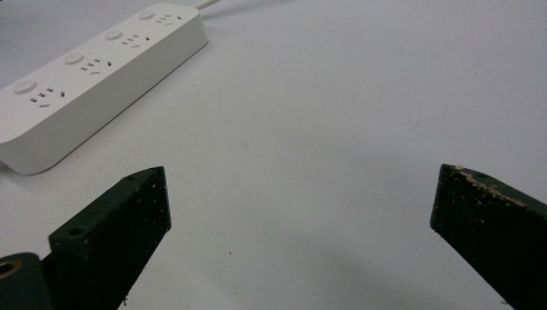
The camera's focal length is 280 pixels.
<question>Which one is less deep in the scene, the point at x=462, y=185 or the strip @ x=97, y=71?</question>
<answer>The point at x=462, y=185.</answer>
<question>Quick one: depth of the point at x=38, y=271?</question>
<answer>5.2 centimeters.</answer>
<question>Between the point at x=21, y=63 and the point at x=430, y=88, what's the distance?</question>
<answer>39.7 centimeters.</answer>
